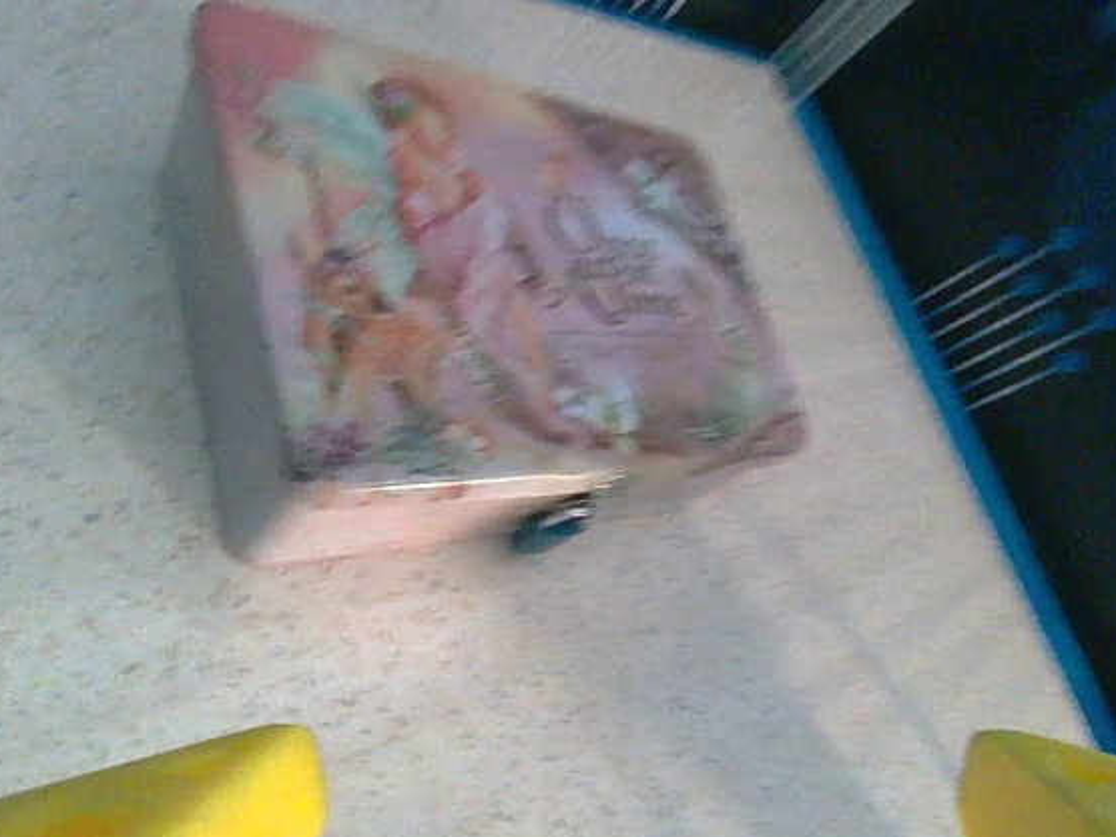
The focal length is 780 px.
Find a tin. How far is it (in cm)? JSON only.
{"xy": [488, 344], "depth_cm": 27.3}
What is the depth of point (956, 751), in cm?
50.0
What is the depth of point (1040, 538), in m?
0.684
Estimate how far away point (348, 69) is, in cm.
27.9
